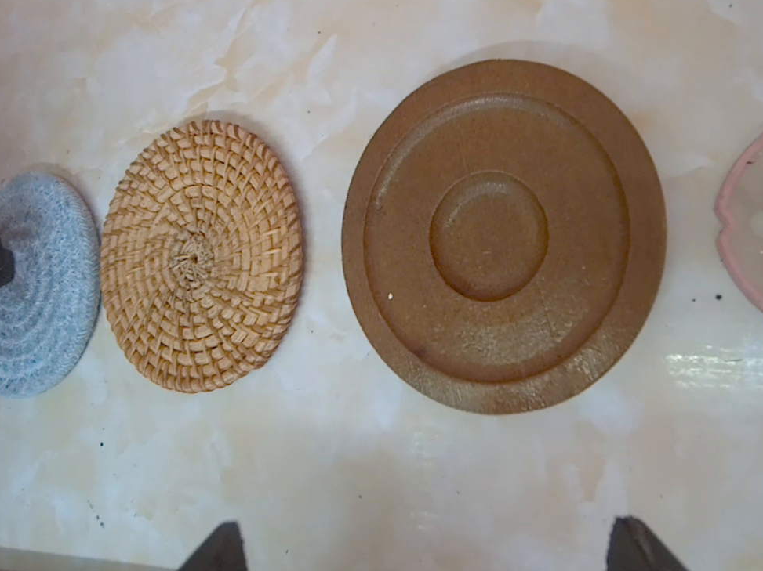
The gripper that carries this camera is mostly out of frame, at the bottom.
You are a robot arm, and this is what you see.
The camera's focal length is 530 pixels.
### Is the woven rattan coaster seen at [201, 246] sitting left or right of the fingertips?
left

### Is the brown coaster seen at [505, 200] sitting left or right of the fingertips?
right

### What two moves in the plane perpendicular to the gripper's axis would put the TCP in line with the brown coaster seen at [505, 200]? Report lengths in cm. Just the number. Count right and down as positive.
(2.7, -2.6)

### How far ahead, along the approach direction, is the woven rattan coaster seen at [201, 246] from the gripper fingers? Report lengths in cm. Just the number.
13.7

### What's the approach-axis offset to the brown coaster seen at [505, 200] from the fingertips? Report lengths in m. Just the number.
0.102

